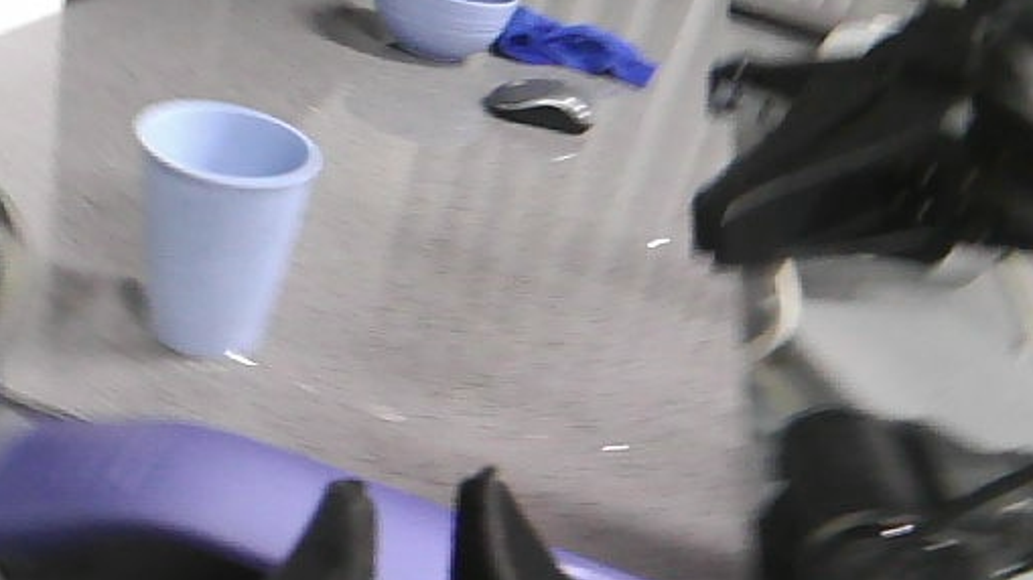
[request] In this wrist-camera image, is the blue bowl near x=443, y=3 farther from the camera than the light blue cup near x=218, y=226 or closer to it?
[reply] farther
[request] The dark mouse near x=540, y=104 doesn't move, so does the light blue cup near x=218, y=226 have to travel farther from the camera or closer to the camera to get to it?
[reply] farther
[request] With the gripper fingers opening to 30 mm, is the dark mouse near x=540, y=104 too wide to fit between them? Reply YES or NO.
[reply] YES
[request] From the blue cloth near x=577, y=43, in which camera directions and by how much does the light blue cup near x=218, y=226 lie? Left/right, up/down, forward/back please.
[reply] left by 269 mm, down by 232 mm, back by 659 mm
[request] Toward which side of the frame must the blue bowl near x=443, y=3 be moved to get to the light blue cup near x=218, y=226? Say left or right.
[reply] left
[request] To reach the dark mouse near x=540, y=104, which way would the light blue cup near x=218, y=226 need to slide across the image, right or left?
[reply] right
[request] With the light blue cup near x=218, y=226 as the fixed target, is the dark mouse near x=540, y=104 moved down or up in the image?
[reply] down
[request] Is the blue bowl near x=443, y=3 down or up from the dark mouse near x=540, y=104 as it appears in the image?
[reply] up
